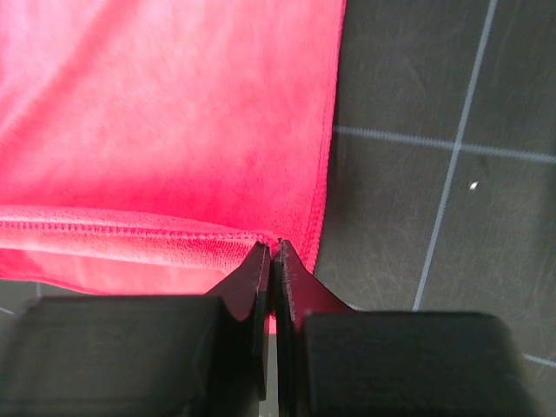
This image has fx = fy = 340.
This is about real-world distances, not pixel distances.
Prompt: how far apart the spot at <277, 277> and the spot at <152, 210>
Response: around 16.2 cm

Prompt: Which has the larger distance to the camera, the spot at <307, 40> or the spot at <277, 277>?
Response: the spot at <307, 40>

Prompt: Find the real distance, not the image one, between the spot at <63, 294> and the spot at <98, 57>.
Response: around 20.1 cm

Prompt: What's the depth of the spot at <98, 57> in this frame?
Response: around 23.8 cm

